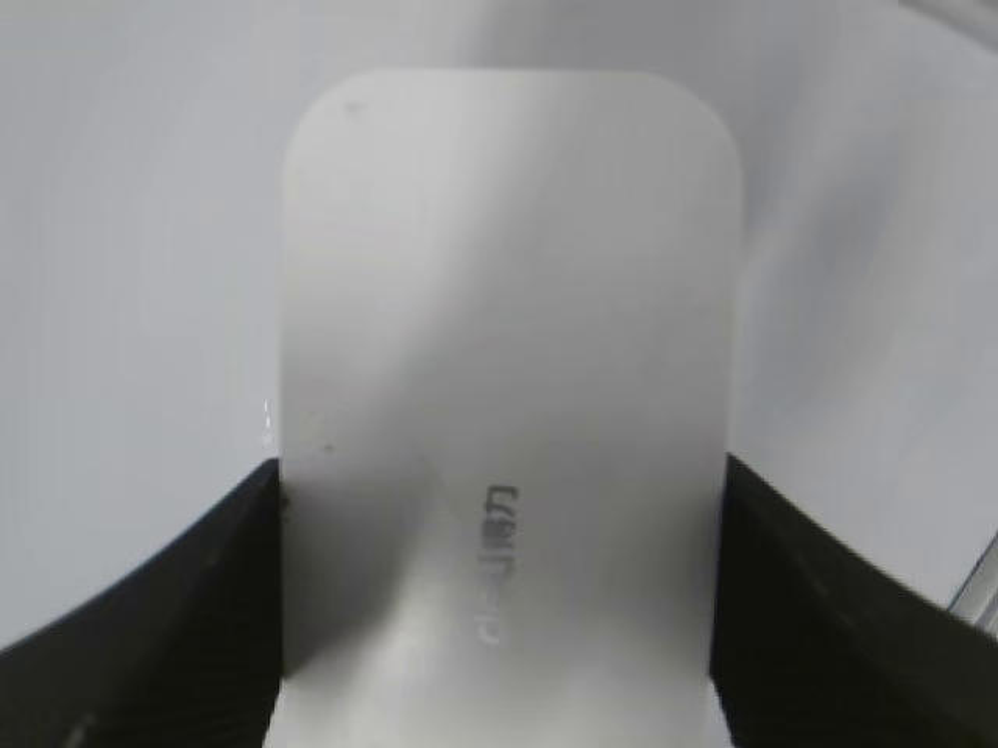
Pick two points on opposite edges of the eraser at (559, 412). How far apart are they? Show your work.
Actual size ≈ 6.2 cm
Edge pixels: (281, 406), (725, 416)
Size in pixels = √((725 − 281)² + (416 − 406)²) = 444 px
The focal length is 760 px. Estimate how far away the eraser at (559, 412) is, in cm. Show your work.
Depth = focal length × actual size / size in pixels = 760 × 6.2 / 444 = 10.6 cm
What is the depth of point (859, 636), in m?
0.071
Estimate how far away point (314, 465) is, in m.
0.107
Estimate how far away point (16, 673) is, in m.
0.067
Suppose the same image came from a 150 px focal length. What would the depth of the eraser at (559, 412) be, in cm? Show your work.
Depth = focal length × actual size / size in pixels = 150 × 6.2 / 444 = 2.1 cm
